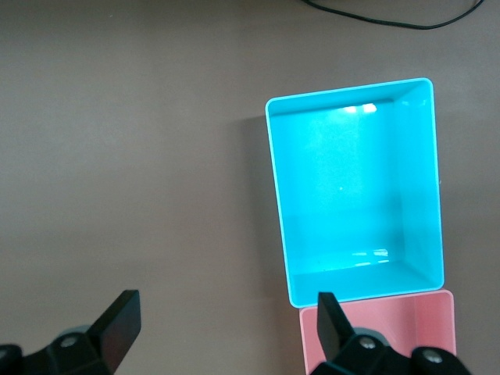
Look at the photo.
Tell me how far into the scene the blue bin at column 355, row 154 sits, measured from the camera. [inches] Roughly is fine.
approx. 21 inches
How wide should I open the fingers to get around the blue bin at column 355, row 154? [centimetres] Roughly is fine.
approx. 25 centimetres
